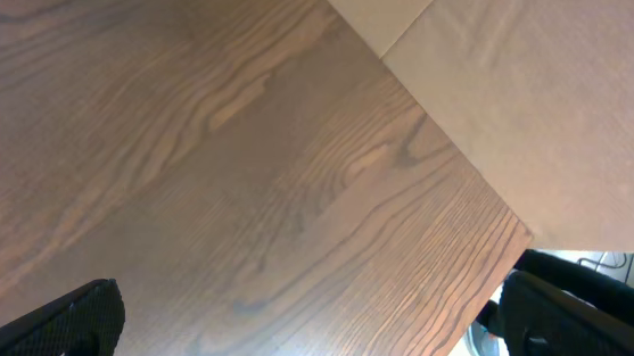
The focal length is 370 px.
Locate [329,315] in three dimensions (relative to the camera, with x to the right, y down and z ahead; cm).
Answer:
(1.6, 18.1, 49.0)

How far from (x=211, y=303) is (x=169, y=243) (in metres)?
0.090

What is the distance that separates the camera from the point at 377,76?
575 millimetres

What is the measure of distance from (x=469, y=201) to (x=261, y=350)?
14.71 inches

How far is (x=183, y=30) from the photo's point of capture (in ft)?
1.649

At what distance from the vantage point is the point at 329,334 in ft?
1.594

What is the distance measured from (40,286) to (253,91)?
349 millimetres

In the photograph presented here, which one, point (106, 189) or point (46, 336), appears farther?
point (106, 189)

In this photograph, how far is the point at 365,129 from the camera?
55.3 cm

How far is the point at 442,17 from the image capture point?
0.448 metres

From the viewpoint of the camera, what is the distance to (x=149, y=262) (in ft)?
1.444

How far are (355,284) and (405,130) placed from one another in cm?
24.3

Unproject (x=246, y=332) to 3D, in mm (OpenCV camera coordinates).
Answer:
(-88, 192, 458)

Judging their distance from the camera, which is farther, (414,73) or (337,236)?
(414,73)

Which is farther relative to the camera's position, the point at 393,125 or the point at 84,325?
the point at 393,125

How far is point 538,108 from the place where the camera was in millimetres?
434

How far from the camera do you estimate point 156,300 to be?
435 millimetres

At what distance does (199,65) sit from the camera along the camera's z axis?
50.0 cm

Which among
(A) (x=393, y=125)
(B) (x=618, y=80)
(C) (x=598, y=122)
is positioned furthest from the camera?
(A) (x=393, y=125)

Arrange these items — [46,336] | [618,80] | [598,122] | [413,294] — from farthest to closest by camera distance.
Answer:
[413,294], [598,122], [618,80], [46,336]

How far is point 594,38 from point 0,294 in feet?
2.154

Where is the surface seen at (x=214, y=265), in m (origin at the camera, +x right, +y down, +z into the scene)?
(-0.129, 0.110, 0.461)

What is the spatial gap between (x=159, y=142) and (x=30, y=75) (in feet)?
0.577
